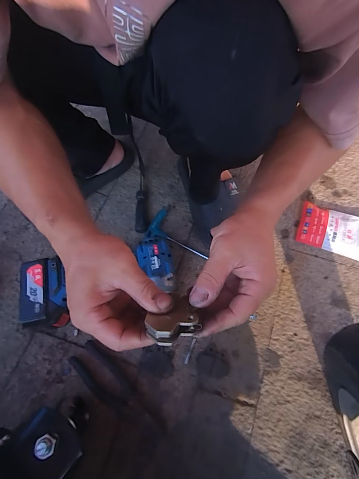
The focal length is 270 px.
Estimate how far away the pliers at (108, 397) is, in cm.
43.9
